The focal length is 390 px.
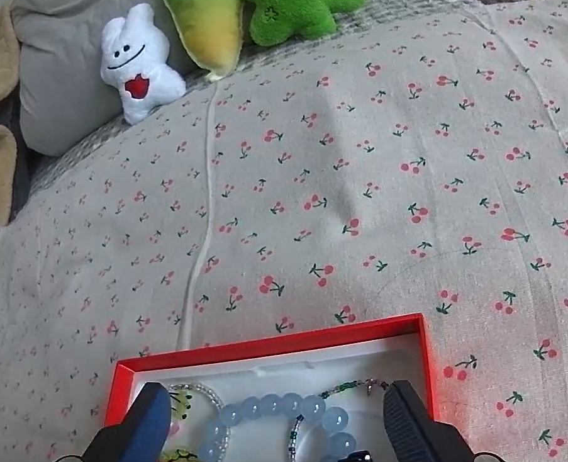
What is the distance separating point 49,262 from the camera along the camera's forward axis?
0.439 metres

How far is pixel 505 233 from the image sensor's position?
206mm

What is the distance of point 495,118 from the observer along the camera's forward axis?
0.845ft

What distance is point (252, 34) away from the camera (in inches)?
19.52

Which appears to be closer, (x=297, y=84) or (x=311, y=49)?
(x=297, y=84)

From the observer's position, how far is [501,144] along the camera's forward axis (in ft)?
0.816

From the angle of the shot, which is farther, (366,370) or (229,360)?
(229,360)

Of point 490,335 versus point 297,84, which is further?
point 297,84

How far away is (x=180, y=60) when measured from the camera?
54.3cm

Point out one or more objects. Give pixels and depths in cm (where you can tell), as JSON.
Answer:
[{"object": "red box", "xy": [269, 342], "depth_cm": 17.5}, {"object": "blue bracelet", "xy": [276, 449]}]

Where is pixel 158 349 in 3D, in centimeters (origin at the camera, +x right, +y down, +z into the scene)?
(-9.4, 8.6, 26.8)

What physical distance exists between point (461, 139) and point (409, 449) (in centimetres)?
24.1

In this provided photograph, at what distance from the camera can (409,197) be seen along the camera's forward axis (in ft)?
0.842

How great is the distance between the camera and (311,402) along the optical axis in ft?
0.522

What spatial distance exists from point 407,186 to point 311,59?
0.186 metres

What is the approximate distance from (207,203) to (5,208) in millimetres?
597

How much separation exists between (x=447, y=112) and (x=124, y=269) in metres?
0.321

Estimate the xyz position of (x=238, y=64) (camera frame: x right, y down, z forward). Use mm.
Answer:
(-66, -248, 536)
